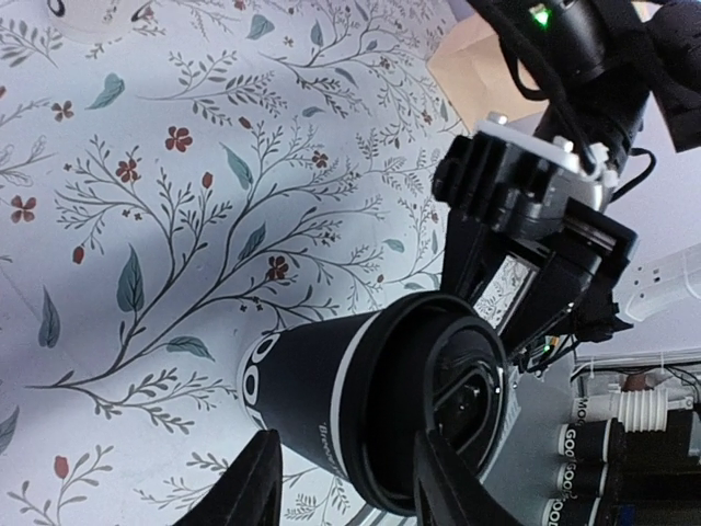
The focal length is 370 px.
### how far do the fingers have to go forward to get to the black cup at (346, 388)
21 mm

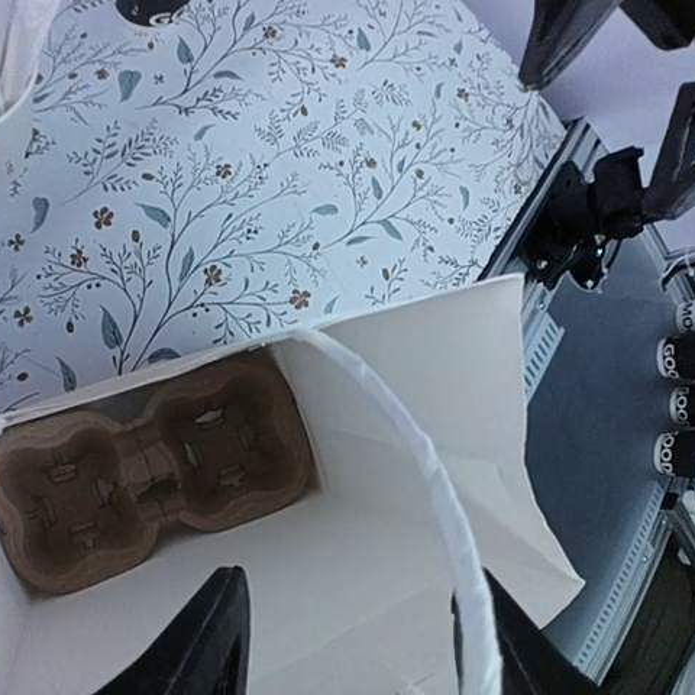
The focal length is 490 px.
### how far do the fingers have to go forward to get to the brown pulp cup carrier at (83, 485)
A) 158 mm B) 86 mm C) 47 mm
A) 158 mm

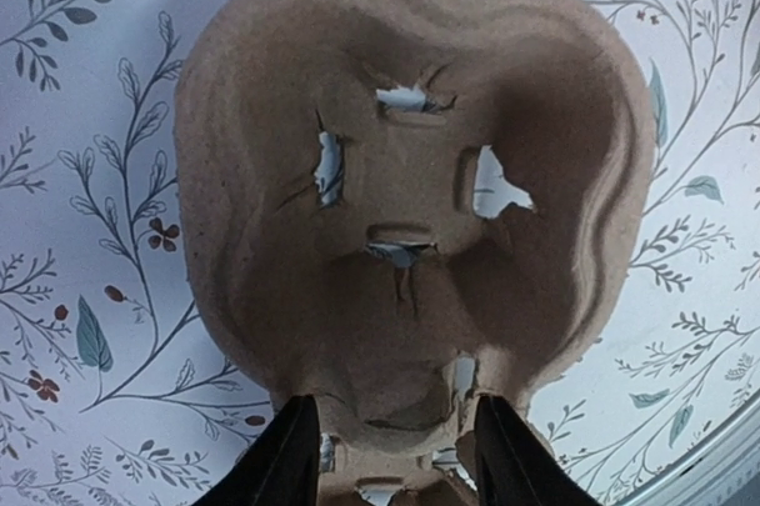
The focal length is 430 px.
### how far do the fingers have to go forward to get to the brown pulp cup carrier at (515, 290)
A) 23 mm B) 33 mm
B) 33 mm

